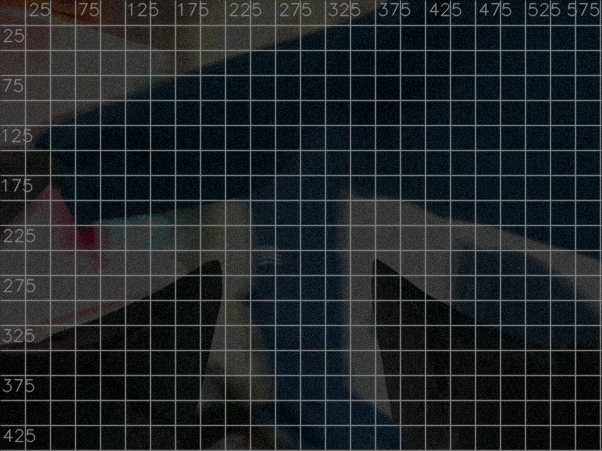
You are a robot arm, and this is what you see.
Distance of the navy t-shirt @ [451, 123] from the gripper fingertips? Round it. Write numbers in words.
eleven centimetres
